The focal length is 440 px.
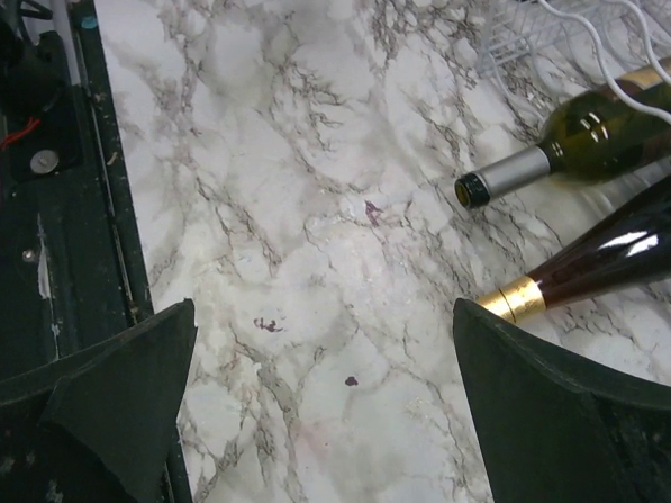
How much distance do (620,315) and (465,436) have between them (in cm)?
15.6

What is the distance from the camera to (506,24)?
1.529ft

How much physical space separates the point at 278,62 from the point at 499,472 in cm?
46.2

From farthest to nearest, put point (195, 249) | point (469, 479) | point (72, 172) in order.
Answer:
point (72, 172), point (195, 249), point (469, 479)

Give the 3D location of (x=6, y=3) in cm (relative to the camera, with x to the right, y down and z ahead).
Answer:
(-28.7, -21.6, 38.5)

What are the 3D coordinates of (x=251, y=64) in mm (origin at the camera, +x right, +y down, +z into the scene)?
(-91, -202, 478)

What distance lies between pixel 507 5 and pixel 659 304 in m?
0.345

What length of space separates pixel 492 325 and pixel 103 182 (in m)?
0.437

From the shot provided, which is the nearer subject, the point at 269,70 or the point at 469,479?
the point at 469,479

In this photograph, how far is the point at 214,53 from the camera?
1.606 ft

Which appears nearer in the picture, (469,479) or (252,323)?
(469,479)

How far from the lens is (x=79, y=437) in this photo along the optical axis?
0.084m

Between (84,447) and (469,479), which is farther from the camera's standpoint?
(469,479)

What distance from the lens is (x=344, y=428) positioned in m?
0.330

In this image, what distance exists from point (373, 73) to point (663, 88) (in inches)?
9.95

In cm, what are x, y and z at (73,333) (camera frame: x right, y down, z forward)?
(-22.7, 7.1, 37.9)

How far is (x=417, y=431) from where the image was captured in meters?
0.324

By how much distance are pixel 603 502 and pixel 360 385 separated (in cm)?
28.2

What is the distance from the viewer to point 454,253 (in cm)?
37.4

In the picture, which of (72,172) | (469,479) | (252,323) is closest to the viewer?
(469,479)

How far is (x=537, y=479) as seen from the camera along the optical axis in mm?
85

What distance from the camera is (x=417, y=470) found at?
315 millimetres

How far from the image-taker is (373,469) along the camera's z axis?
0.318 m
